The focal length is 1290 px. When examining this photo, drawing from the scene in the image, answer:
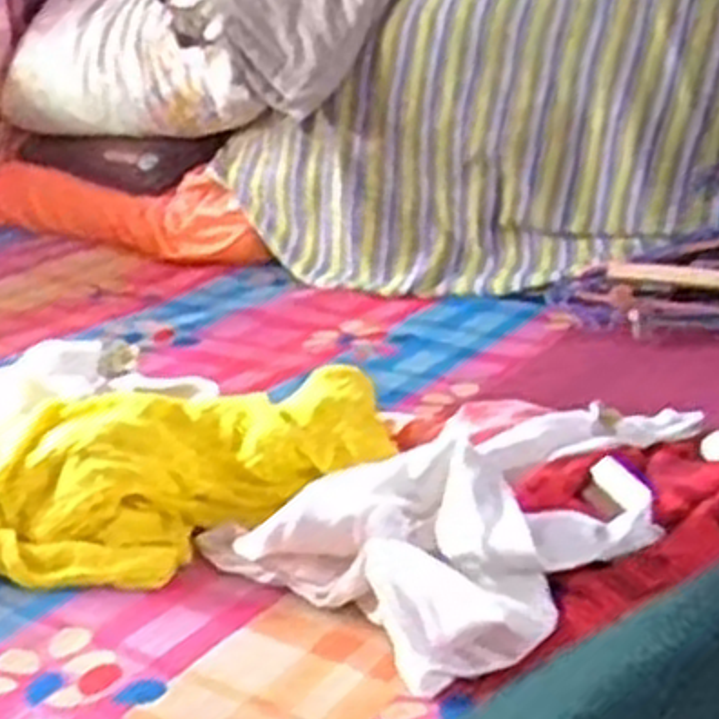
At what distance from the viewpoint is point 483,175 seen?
6.154 feet

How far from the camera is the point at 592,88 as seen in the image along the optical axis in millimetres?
1829

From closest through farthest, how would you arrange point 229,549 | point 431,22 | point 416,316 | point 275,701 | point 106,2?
1. point 275,701
2. point 229,549
3. point 416,316
4. point 431,22
5. point 106,2

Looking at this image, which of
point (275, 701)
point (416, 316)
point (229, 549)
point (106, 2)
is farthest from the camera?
point (106, 2)

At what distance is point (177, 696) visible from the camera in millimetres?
932

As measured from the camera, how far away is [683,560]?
1.01 m

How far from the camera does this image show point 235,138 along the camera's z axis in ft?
6.66

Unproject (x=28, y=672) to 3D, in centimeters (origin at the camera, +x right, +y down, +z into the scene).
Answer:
(-25.4, 24.0, 97.4)

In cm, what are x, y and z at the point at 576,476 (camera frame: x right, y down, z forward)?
(18.3, 9.9, 109.5)

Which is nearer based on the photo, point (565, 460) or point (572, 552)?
point (572, 552)

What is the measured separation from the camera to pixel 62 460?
115.2cm

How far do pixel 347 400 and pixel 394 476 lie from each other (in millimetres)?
216

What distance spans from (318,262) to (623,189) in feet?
1.52

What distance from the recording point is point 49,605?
41.78 inches

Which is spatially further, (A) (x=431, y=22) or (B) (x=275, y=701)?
(A) (x=431, y=22)

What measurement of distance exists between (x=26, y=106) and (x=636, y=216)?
113.4 centimetres

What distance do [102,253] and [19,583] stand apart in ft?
3.81

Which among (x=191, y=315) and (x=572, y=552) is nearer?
(x=572, y=552)

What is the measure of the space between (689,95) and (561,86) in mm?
173

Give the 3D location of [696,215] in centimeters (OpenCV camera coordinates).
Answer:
(44.6, -19.1, 174.0)

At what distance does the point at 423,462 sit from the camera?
3.378ft

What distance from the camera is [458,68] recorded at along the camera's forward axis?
1894 mm

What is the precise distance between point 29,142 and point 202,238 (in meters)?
0.46
